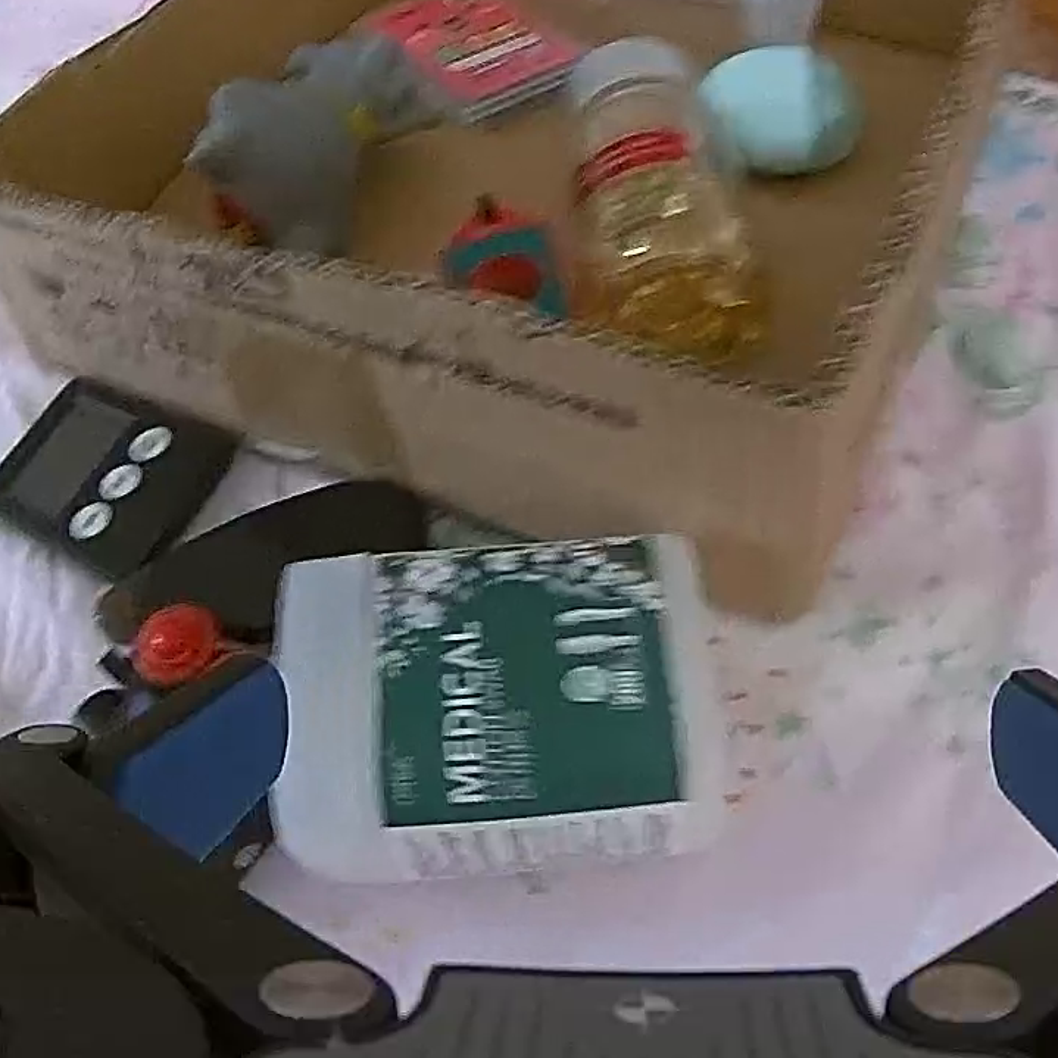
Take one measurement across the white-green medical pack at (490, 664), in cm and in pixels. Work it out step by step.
True span ≈ 6.4 cm
Edge pixels: (483, 547), (505, 878)
Span in pixels = √((505 - 483)² + (878 - 547)²) = 332 px
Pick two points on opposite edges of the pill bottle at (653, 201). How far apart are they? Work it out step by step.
True span ≈ 3.8 cm
Edge pixels: (576, 205), (733, 197)
Span in pixels = √((733 - 576)² + (205 - 197)²) = 157 px
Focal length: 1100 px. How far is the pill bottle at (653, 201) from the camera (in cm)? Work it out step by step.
Distance = focal length × true span / span in pixels = 1100 × 3.8 / 157 = 26.6 cm
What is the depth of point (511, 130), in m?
0.35
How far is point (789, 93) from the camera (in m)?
0.32
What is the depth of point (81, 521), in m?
0.26
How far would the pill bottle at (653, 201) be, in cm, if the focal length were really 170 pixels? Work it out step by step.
Distance = focal length × true span / span in pixels = 170 × 3.8 / 157 = 4.1 cm
